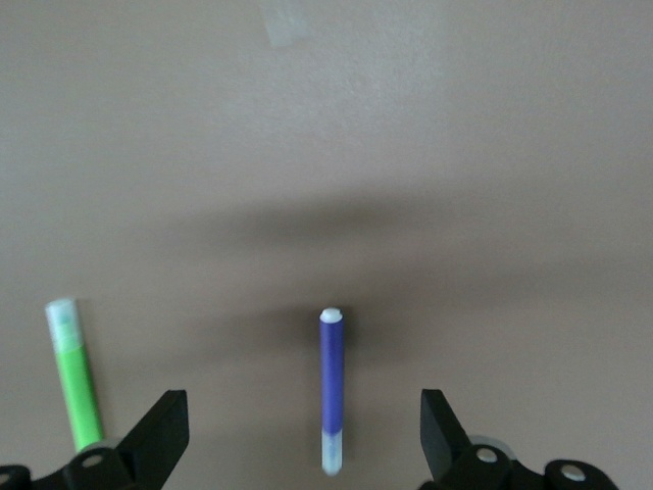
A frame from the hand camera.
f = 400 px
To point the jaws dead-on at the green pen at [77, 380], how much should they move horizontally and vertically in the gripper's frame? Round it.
17 centimetres to the left; 4 centimetres down
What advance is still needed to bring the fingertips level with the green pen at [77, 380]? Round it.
about 12 centimetres
